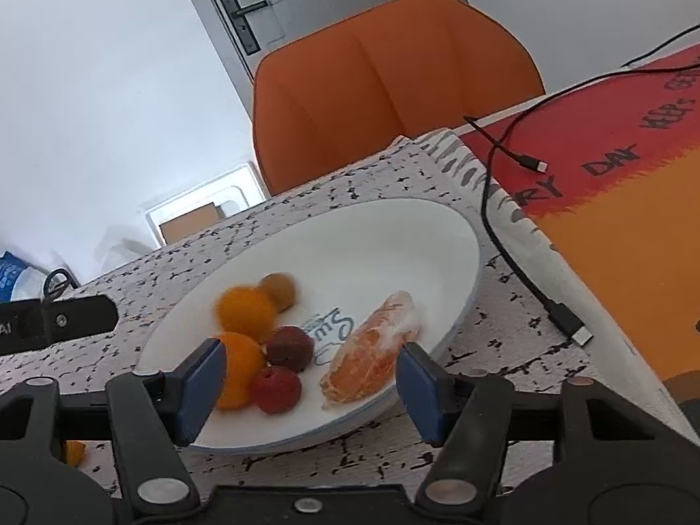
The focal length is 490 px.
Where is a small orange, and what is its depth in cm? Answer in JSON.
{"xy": [245, 357], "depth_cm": 24.3}
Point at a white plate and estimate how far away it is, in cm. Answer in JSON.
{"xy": [347, 257], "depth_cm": 32.2}
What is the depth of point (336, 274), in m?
0.319
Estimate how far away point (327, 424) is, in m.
0.169
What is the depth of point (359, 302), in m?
0.290
